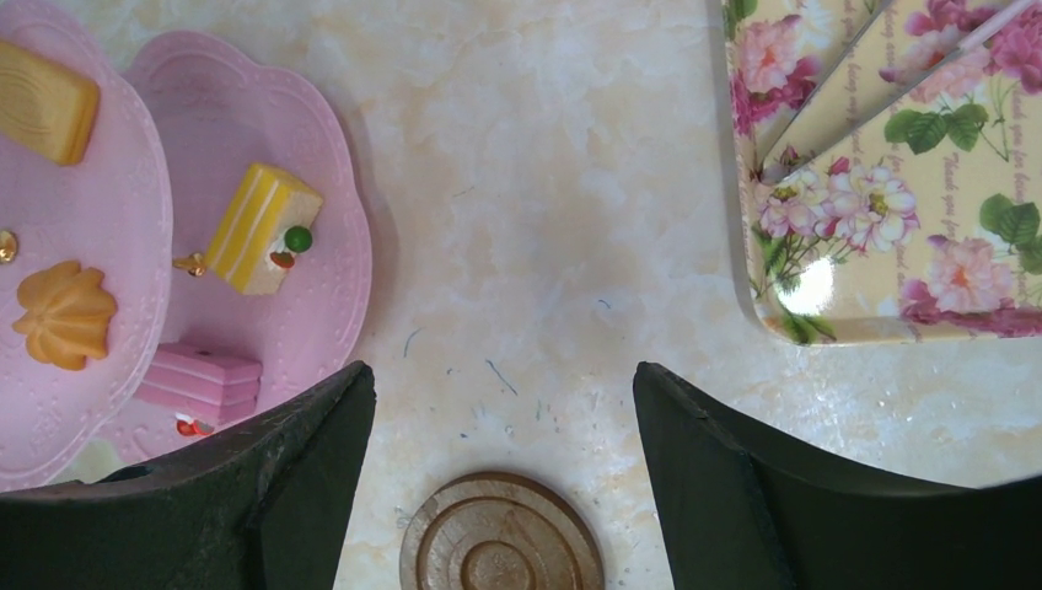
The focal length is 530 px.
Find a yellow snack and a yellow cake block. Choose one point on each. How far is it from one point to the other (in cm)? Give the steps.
Yellow snack: pixel (66, 301), depth ≈ 20.8 cm
Yellow cake block: pixel (48, 97), depth ≈ 20.7 cm
Gap in the image plane ≈ 8.1 cm
Depth gap = 20.8 - 20.7 = 0.1 cm
Distance = √(gap in the image plane² + depth gap²) = √(8.1² + 0.1²) = 8.1 cm
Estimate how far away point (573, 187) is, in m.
0.27
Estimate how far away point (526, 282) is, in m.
0.28
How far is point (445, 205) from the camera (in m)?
0.28
